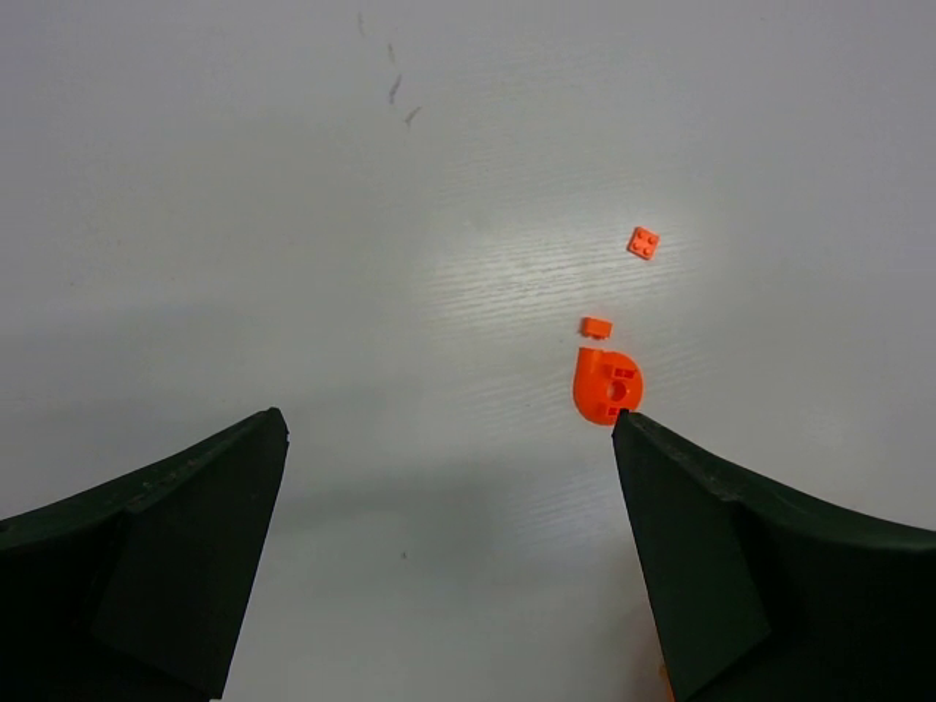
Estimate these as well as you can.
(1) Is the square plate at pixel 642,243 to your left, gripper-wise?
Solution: no
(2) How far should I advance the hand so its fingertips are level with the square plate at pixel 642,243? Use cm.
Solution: 20.4
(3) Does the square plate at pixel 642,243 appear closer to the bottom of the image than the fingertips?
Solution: no
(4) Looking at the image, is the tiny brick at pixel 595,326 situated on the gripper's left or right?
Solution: right
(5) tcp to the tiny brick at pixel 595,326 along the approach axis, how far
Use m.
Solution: 0.159
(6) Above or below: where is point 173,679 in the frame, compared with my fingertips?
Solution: below
